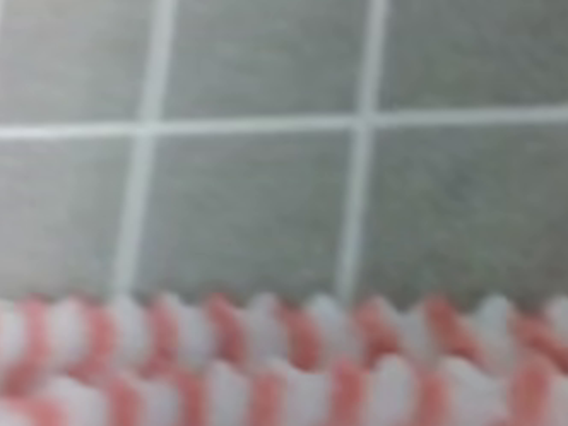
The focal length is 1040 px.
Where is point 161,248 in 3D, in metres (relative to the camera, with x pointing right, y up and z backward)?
(-0.024, -0.007, -0.204)

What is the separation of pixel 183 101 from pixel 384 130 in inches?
1.74

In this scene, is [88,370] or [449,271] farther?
[88,370]

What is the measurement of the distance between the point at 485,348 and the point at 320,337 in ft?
0.097

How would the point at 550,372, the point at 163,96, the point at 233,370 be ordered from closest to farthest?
the point at 550,372 → the point at 233,370 → the point at 163,96

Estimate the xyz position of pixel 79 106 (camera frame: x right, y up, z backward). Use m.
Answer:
(-0.044, 0.023, -0.222)

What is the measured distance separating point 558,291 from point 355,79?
55 millimetres

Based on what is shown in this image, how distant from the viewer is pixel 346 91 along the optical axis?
0.196 meters

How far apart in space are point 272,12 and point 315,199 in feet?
0.133

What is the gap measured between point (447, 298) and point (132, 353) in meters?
0.062

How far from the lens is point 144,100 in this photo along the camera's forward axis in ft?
0.705

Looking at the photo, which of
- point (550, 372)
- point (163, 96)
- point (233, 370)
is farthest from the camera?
point (163, 96)

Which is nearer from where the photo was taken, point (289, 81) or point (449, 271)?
point (449, 271)

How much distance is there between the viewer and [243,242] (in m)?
0.197

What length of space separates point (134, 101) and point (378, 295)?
0.227 ft

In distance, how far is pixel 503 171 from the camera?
0.588 feet

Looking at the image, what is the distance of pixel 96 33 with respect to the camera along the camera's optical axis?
22.5 cm

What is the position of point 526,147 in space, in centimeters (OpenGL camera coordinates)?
(4.1, 1.1, -17.9)

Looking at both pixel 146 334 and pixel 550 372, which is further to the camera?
pixel 146 334

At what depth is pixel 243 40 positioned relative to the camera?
0.684 ft

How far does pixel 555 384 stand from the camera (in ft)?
0.544

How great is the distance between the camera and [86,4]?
22.8cm

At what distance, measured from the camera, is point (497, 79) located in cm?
18.4
